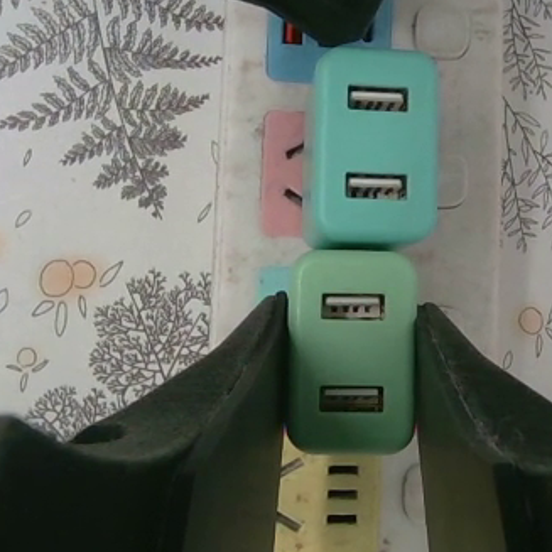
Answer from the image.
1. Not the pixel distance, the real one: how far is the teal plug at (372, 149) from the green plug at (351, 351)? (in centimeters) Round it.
About 4 centimeters
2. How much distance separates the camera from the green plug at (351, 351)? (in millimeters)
About 129 millimeters
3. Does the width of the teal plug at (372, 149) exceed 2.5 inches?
No
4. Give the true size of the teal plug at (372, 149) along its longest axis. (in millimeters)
About 40 millimeters
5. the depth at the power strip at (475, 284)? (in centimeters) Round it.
About 18 centimeters
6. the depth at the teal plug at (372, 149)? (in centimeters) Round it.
About 13 centimeters
